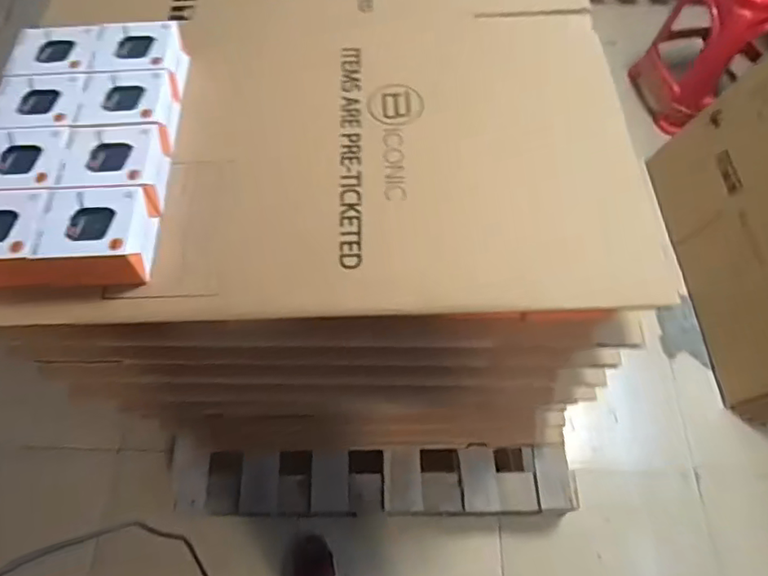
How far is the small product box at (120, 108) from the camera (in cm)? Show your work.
Opposite edges: (82, 88), (180, 114)
Actual size ≈ 13.6 cm
Size in pixels = sqrt((180 - 82)^2 + (114 - 88)^2) = 101 px
Focal length ≈ 540 px
Depth = focal length * actual size / size in pixels = 540 * 13.6 / 101 = 72.7 cm
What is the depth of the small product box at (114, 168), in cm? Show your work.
Opposite edges: (58, 170), (169, 170)
Actual size ≈ 14.1 cm
Size in pixels = 169 - 58 = 111 px
Depth = focal length * actual size / size in pixels = 540 * 14.1 / 111 = 68.6 cm
